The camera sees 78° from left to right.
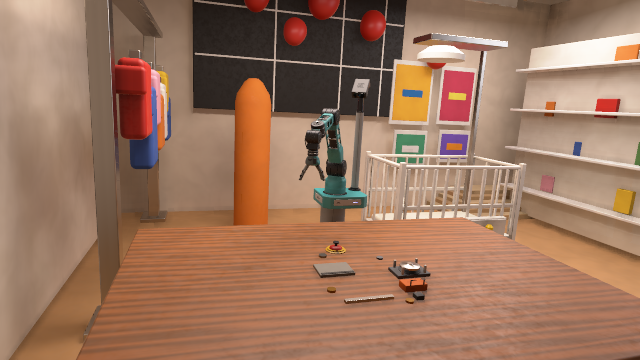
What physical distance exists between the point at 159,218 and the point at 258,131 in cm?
163.0

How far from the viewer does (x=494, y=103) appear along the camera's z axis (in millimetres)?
6254

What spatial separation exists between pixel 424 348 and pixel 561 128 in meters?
5.023

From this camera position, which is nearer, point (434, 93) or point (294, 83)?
point (294, 83)

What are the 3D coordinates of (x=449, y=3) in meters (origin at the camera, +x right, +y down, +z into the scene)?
(1.868, -2.546, 5.704)

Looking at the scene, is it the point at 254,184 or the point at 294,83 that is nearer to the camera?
the point at 254,184

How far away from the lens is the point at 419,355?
1190 millimetres

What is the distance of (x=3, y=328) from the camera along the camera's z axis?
2141 mm

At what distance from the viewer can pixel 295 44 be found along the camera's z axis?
5048mm

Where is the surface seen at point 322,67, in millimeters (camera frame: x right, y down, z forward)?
(33, -1497, 5262)

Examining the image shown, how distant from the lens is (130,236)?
419.1cm

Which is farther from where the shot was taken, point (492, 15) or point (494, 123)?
point (494, 123)

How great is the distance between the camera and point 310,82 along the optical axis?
17.245ft

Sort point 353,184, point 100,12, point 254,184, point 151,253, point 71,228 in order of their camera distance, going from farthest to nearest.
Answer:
point 254,184
point 71,228
point 353,184
point 100,12
point 151,253

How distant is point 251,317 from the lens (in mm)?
1348

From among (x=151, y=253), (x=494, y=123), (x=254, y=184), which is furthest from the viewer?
(x=494, y=123)

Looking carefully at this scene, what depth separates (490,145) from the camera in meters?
6.389

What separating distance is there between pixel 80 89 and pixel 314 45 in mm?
2806

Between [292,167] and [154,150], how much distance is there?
2.737 metres

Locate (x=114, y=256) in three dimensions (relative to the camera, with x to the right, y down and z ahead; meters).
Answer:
(-1.276, 0.475, 2.456)

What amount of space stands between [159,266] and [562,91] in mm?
5411

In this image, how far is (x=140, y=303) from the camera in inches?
55.10

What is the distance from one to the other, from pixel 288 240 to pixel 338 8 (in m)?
4.009
